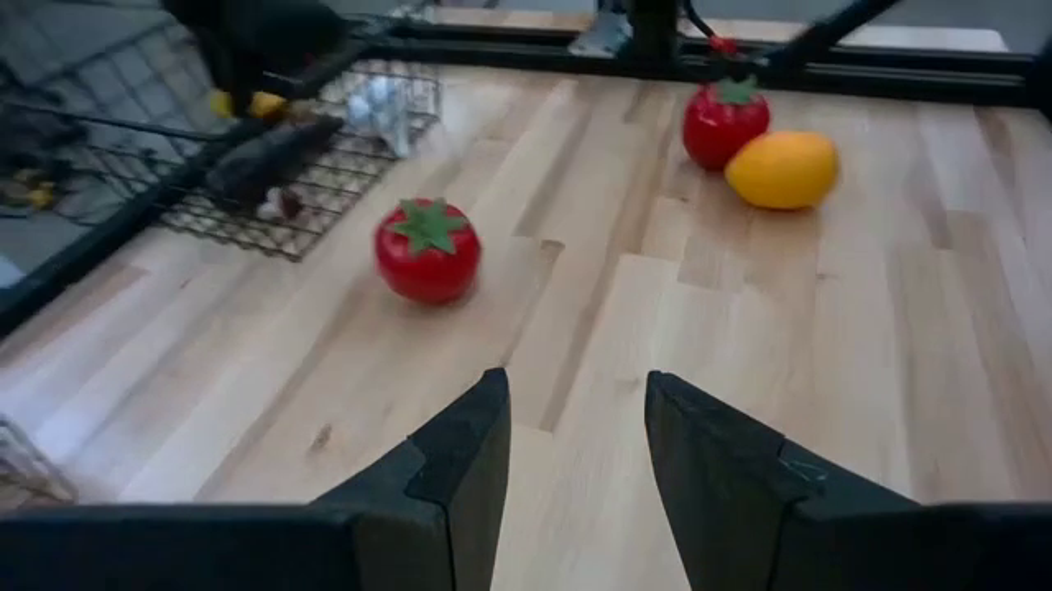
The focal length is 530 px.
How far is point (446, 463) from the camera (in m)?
0.07
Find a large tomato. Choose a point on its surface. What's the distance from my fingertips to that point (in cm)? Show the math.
Where the fingertips would meet: pixel (580, 393), depth ≈ 11.0 cm
Large tomato: pixel (424, 238), depth ≈ 32.9 cm
Ahead = object depth - fingertip depth = 32.9 - 11.0 = 21.9 cm
Right of the fingertips ≈ -7.5 cm
Down from the fingertips ≈ -5.7 cm
Distance = sqrt(ahead^2 + right^2 + down^2) = sqrt(21.9^2 + (-7.5)^2 + (-5.7)^2) = 23.8 cm
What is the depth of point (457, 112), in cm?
56.0
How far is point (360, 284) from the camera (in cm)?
39.2
